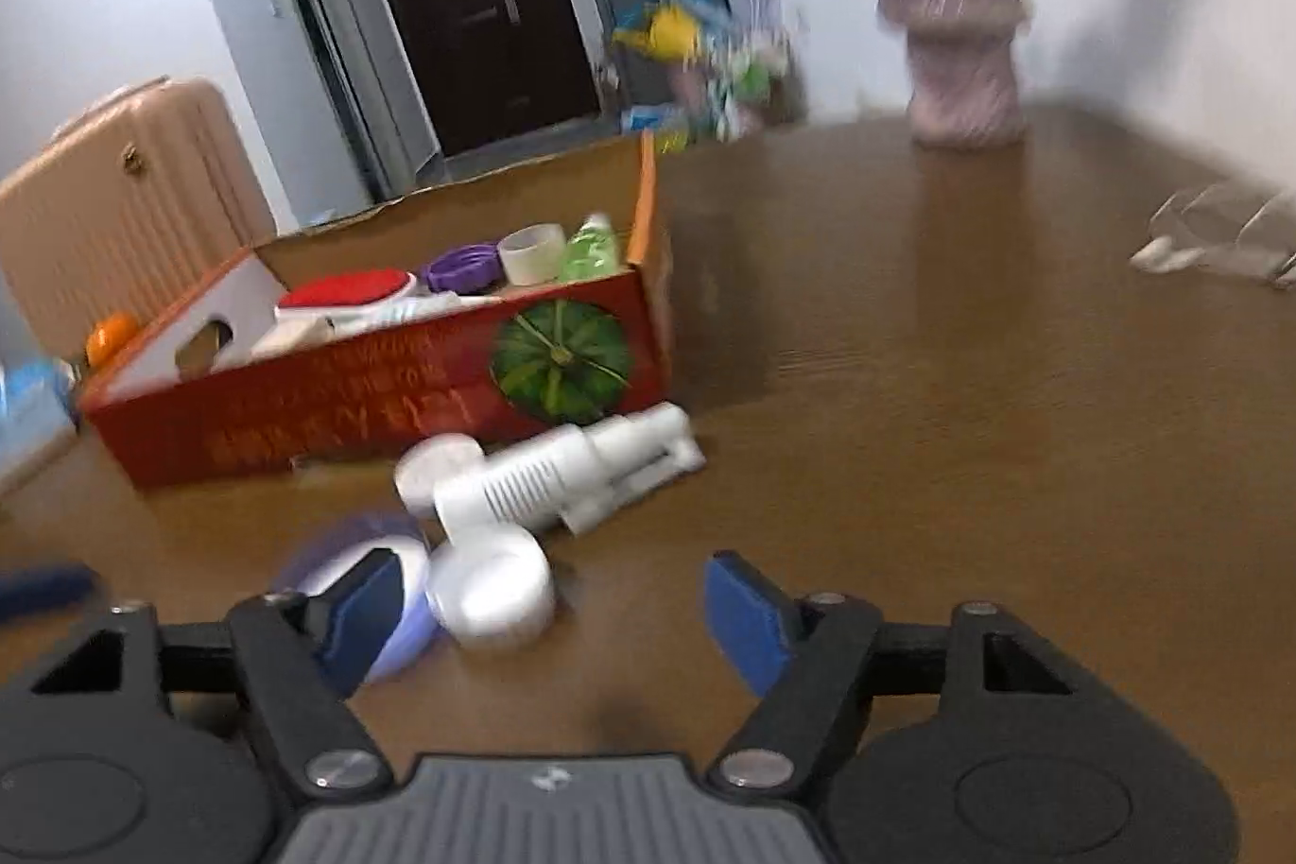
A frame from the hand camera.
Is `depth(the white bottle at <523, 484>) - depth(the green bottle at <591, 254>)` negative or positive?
Negative.

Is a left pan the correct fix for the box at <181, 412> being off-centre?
Yes.

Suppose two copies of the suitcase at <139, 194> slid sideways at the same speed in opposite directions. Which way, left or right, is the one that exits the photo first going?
Left.

